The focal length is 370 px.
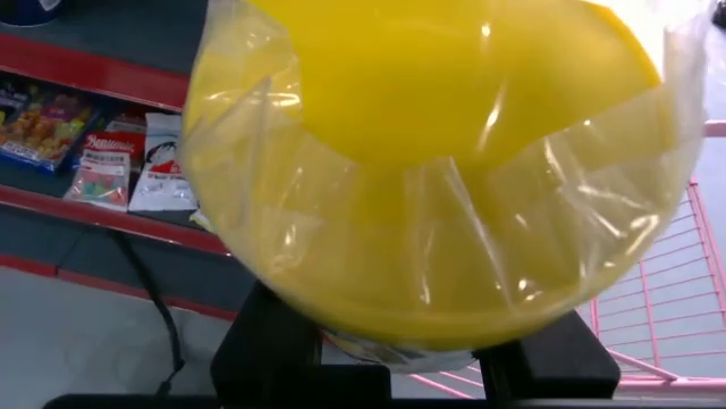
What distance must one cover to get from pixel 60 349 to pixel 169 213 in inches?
27.28

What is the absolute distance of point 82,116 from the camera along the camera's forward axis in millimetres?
828

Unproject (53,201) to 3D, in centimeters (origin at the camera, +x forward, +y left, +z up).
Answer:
(76.0, 62.8, 1.1)

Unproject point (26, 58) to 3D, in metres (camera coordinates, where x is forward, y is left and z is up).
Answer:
(0.404, 0.363, 0.160)

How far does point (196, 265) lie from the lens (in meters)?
1.121

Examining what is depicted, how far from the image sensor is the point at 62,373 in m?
1.050

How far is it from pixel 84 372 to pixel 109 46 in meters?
1.047

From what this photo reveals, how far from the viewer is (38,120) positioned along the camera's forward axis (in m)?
0.809

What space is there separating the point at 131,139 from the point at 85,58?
1.472 feet

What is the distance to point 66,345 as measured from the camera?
1.082m

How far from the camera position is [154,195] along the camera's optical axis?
2.505 ft

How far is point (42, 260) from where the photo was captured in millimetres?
1087

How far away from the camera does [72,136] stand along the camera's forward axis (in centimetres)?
80.2

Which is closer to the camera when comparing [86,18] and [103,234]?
[86,18]

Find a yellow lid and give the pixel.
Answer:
(441, 148)

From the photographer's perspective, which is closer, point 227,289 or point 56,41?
point 56,41

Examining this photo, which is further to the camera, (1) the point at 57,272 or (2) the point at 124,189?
(1) the point at 57,272

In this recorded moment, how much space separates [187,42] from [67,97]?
2.095 ft
